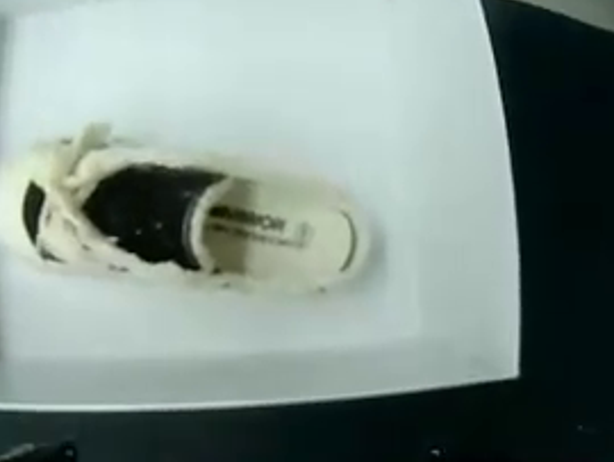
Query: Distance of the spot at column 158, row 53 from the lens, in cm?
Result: ~34.6 cm
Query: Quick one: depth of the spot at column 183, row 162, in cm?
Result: ~28.0 cm
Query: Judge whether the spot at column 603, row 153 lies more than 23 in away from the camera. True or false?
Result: false
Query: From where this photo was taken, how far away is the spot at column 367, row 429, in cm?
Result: ~34.1 cm
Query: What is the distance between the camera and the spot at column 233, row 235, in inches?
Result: ~12.5 in
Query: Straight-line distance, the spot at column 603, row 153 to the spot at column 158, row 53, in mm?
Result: ~405 mm
